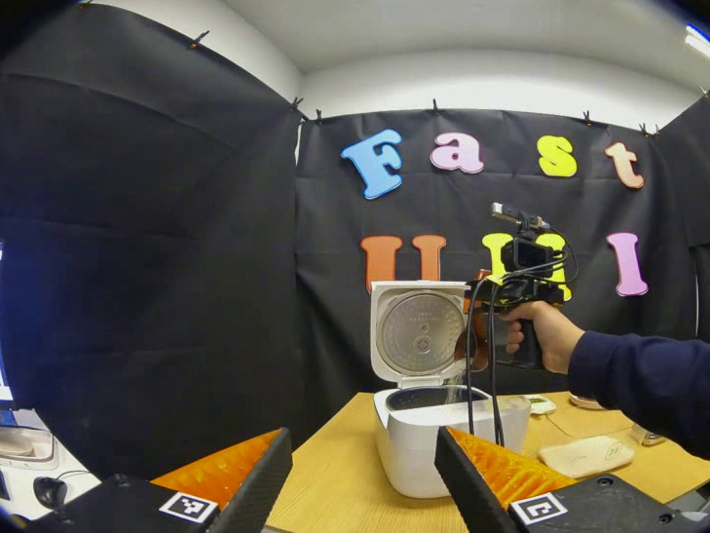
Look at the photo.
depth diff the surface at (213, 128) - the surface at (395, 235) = -0.324 meters.
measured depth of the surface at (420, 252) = 1.083 meters.
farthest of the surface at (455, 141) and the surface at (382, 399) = The surface at (455, 141).
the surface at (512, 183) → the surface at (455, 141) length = 0.299 meters.
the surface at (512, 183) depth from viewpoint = 1.041 meters.
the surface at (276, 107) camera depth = 1.054 meters.
